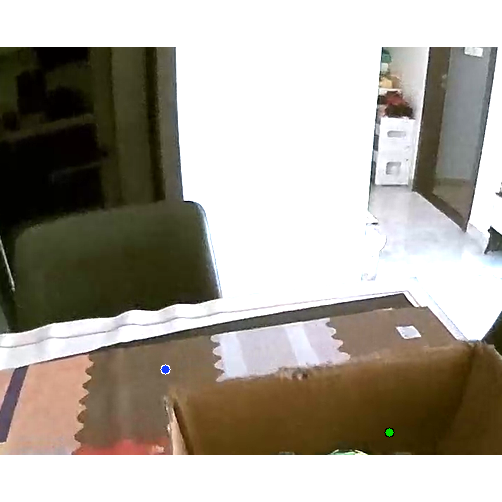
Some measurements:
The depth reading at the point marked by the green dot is 31.0 centimeters.
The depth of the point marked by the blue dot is 51.4 centimeters.
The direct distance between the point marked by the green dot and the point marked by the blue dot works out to 29.8 centimeters.
